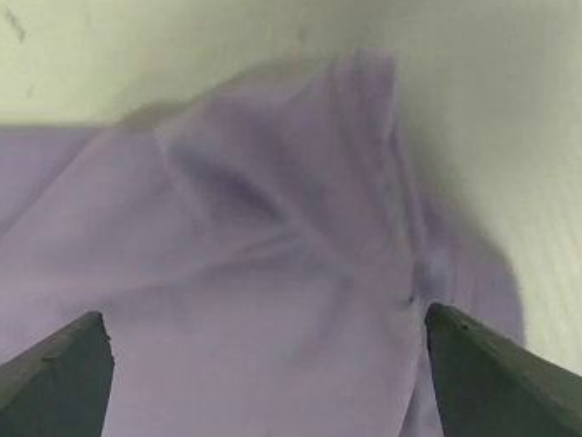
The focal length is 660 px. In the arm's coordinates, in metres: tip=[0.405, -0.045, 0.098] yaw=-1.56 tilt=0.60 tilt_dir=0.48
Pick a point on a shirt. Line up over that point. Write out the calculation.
Shirt: pixel (275, 237)
Spot straight below the gripper: (336, 225)
Gap right in the image ≈ -0.021 m
Gap up in the image ≈ -0.007 m
Image right, in the arm's axes = (cos(yaw), sin(yaw)) = (cos(-1.56), sin(-1.56)) = (0.011, -1.000)
Image up, in the arm's axes = (-sin(yaw), cos(yaw)) = (1.000, 0.011)
Move = gap right × image right + gap up × image up = -0.021 × (0.011, -1.000) + (-0.007) × (1.000, 0.011) = (-0.007, 0.021) m
Target = tip + move = (0.405, -0.045) + (-0.007, 0.021) = (0.398, -0.024) m
Distance to move = √((-0.007)² + 0.021²) = 0.022 m
Already lined up (within 0.02 m)? 0.022 ≥ 0.02, so no
